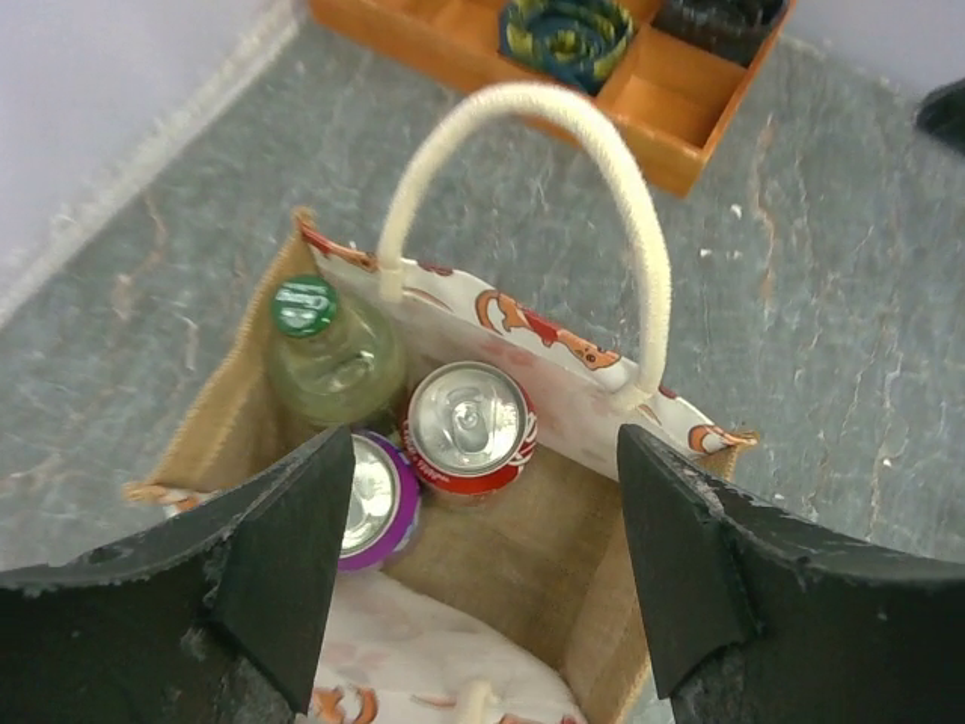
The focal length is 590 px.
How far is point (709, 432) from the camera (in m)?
0.234
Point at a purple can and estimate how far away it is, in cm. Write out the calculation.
Location: (383, 504)
Endpoints: (375, 567), (389, 442)
Apparent size = √((389 - 375)² + (567 - 442)²) = 126 px
True size ≈ 5.5 cm
Distance from the camera = focal length × true size / apparent size = 590 × 5.5 / 126 = 25.8 cm
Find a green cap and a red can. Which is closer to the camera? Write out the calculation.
Green cap: at (306, 300), depth ≈ 22.5 cm
Red can: at (471, 421), depth ≈ 26.7 cm
Comparison: 22.5 < 26.7
Answer: green cap
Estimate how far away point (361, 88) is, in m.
0.472
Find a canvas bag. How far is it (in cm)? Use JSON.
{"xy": [534, 564], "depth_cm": 35.4}
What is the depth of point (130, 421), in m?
0.377
